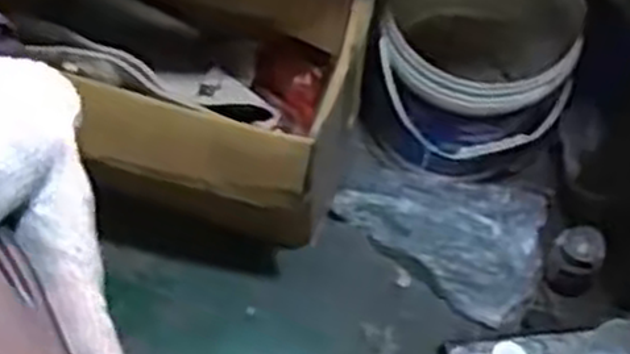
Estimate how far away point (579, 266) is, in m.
1.236
